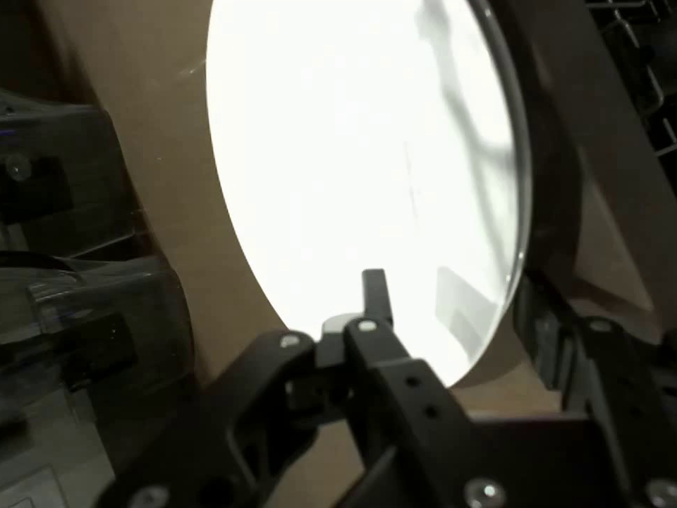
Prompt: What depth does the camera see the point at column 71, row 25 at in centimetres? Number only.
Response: 56.8

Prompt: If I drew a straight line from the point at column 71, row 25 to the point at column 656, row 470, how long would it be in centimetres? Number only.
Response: 65.7

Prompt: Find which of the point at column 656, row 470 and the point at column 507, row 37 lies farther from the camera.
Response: point at column 507, row 37

